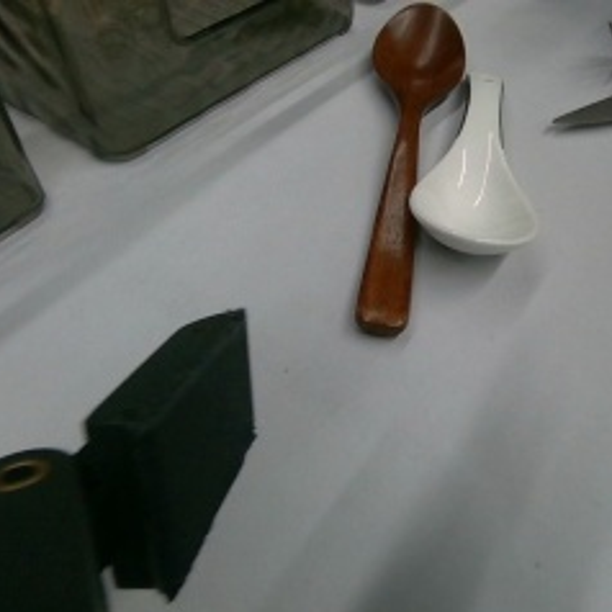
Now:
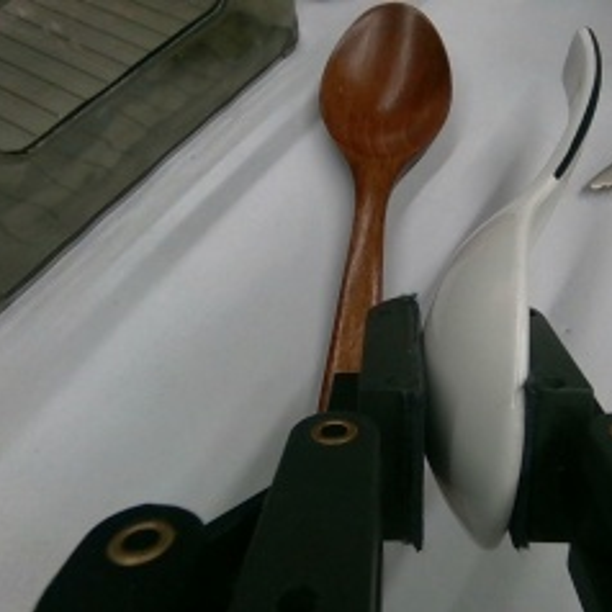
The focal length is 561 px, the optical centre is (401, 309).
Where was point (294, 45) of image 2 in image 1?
[348, 28]
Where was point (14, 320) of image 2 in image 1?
[150, 162]
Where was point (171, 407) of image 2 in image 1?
[267, 220]
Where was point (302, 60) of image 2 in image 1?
[354, 38]
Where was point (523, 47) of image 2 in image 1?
[513, 50]
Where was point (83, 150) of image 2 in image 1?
[216, 53]
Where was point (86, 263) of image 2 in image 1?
[201, 136]
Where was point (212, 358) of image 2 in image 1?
[295, 196]
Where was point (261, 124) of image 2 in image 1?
[325, 72]
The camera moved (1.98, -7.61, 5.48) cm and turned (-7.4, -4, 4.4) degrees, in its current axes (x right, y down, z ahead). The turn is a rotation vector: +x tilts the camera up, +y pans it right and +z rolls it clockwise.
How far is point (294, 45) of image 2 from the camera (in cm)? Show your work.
In image 1: (348, 28)
Lens distortion: small
Without the rotation = (348, 28) rotated by (7.4, 4, -4.4) degrees = (359, -64)
Shift in y = -64 - 45 = -109 px
Pixels from centre = -64 - 309 = -373 px
Depth = (focal length * move down - pixels from centre * move ahead) / shift = (561 * (-7.61) - (-373) * 5.48) / (-109) = (-4269.21 - (-2044.04)) / (-109) = -2225.17 / (-109) = 20.4 cm
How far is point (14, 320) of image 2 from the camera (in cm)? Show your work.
In image 1: (150, 162)
Lens distortion: small
Without the rotation = (150, 162) rotated by (7.4, 4, -4.4) degrees = (173, 106)
Shift in y = 106 - 320 = -214 px
Pixels from centre = 106 - 309 = -203 px
Depth = (focal length * move down - pixels from centre * move ahead) / shift = (561 * (-7.61) - (-203) * 5.48) / (-214) = (-4269.21 - (-1112.44)) / (-214) = -3156.77 / (-214) = 14.8 cm
